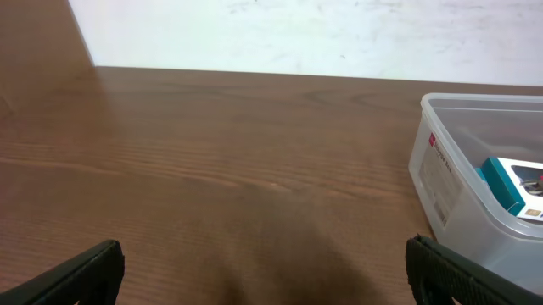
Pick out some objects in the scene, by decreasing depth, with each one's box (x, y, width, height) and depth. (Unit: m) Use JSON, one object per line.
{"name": "clear plastic bin", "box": [409, 93, 134, 202], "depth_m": 0.333}
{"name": "teal and white box", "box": [481, 157, 62, 64], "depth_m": 0.301}

